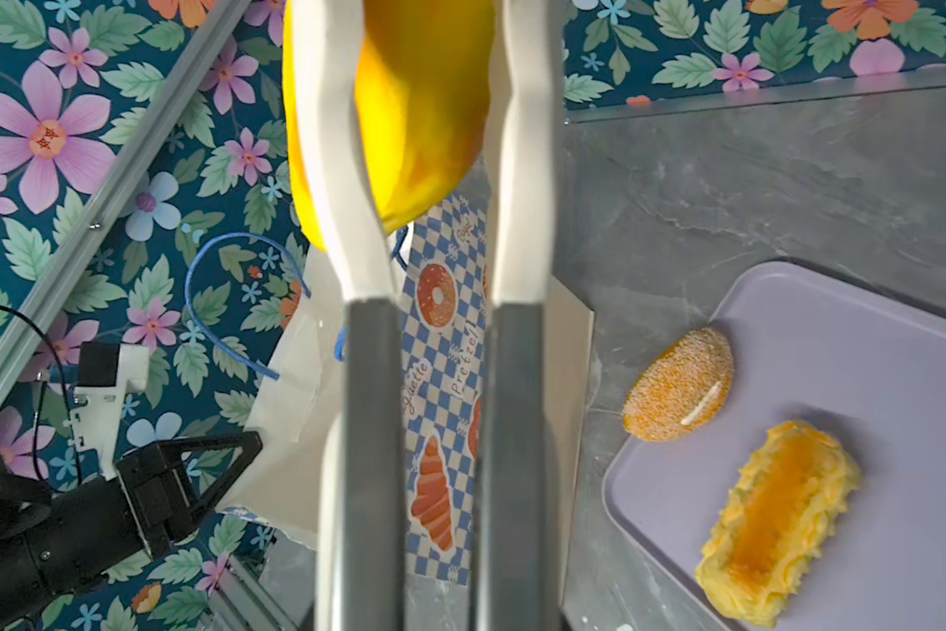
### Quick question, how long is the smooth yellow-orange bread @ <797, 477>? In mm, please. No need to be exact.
approximately 142mm

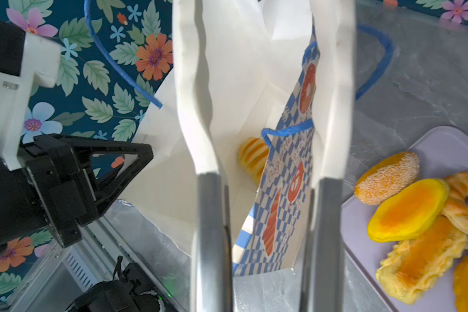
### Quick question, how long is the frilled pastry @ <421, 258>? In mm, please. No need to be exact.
approximately 131mm

